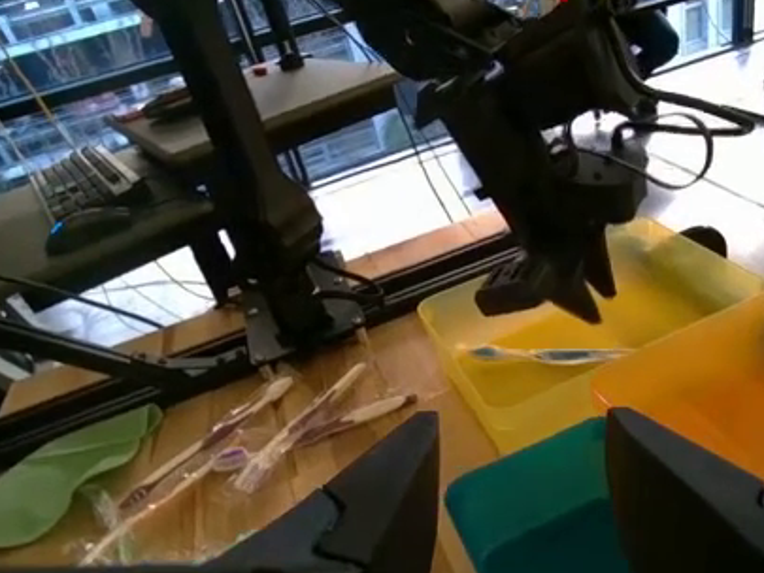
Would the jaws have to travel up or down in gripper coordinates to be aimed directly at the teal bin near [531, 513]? down
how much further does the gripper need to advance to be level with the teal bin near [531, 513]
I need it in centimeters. 24.7
